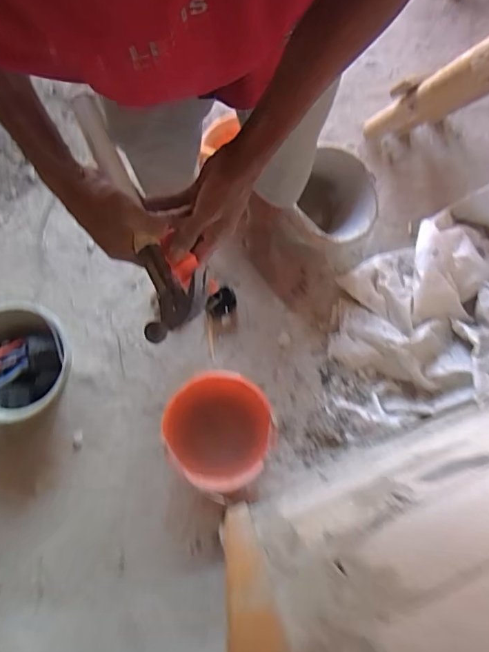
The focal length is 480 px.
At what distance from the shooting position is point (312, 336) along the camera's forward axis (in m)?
1.29

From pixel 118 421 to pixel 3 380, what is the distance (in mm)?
287

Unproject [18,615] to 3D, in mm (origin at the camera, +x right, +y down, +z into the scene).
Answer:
(-510, 653, 1108)

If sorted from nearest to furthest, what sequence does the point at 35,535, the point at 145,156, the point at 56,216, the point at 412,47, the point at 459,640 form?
the point at 459,640 < the point at 145,156 < the point at 35,535 < the point at 56,216 < the point at 412,47

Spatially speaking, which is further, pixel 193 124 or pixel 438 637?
pixel 193 124

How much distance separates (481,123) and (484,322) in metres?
0.70

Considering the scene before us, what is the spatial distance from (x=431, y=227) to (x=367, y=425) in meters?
0.56

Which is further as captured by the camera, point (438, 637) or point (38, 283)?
point (38, 283)

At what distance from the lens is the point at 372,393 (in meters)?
1.25

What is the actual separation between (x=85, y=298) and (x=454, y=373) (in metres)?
0.99

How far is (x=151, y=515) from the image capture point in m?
1.18

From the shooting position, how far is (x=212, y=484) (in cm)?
101.7

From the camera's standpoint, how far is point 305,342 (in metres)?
1.29

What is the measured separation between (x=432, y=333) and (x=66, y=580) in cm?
108.1

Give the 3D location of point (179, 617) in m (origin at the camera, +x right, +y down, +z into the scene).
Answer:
(-0.152, 0.680, 1.148)

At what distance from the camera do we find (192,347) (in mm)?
1278

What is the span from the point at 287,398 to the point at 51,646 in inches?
30.67

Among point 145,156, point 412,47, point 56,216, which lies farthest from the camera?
point 412,47

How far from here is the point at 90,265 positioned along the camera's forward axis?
1312 mm

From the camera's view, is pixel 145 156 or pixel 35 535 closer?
pixel 145 156

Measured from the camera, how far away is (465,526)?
1.500 ft

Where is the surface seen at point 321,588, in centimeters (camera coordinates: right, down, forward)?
(7.4, 25.1, 47.1)

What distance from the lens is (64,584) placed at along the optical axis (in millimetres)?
1132
